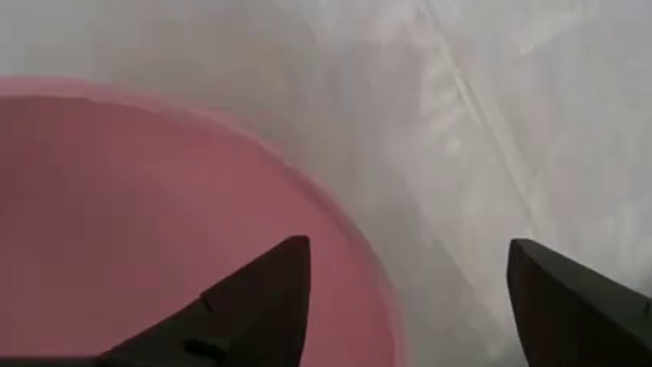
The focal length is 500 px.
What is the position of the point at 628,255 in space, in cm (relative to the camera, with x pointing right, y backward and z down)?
(13.4, -21.0, 3.2)

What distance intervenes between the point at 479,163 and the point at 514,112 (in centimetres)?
2.3

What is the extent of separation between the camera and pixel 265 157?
0.579 ft

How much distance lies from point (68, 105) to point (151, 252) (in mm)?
57

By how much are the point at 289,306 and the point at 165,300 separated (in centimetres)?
11.6

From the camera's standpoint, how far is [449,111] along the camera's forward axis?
0.179 m

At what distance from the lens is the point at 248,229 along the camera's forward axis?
7.25 inches

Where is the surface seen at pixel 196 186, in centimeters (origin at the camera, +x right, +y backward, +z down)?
(-4.5, -17.7, 0.1)

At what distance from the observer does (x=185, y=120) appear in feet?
0.552

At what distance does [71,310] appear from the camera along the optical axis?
185mm

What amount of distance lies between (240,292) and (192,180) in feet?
0.343

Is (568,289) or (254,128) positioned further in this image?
(254,128)

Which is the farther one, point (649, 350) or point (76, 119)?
point (76, 119)

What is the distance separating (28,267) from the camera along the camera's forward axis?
0.585ft

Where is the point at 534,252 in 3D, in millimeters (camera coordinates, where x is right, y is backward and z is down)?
(40, -93, 13)

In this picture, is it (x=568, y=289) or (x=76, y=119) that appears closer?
(x=568, y=289)

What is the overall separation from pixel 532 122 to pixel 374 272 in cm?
8.4

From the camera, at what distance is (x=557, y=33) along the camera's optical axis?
6.89 inches

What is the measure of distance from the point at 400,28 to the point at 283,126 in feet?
0.171

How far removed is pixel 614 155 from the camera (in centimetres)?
19.4

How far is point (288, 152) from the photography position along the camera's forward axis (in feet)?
0.577
